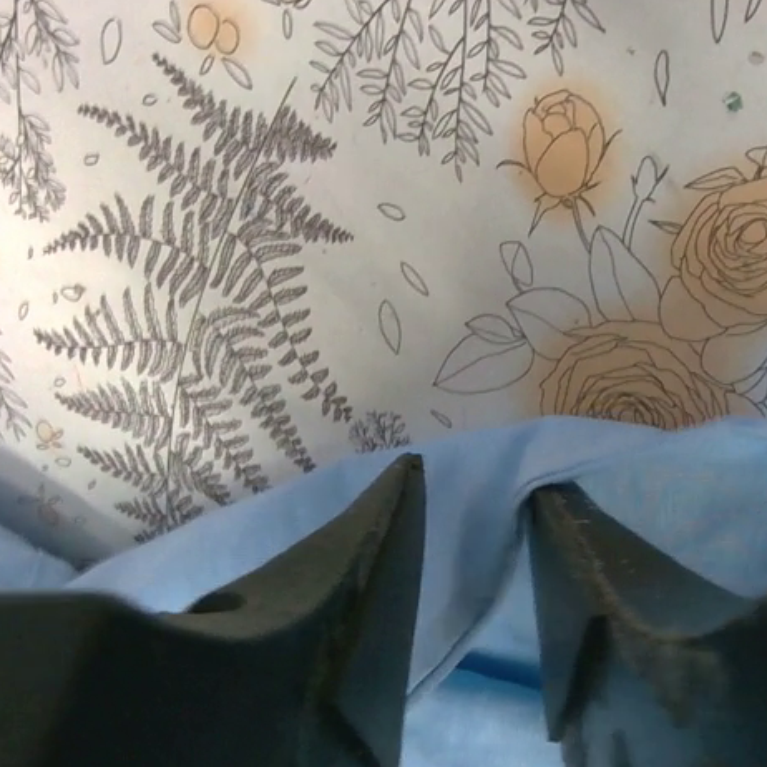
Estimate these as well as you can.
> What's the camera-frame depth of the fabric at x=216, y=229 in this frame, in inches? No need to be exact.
roughly 7 inches
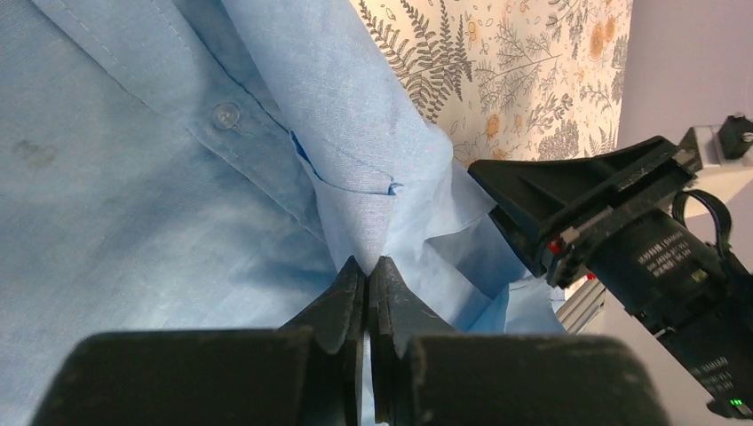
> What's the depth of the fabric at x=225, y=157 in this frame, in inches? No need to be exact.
roughly 6 inches
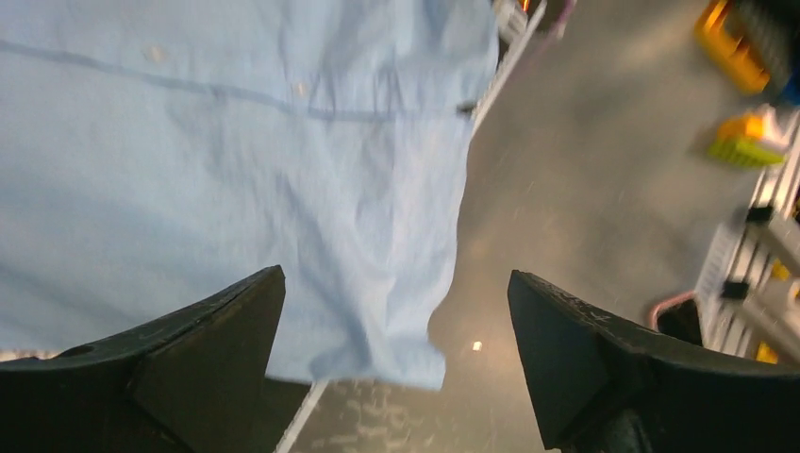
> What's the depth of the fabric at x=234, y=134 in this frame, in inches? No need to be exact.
roughly 11 inches
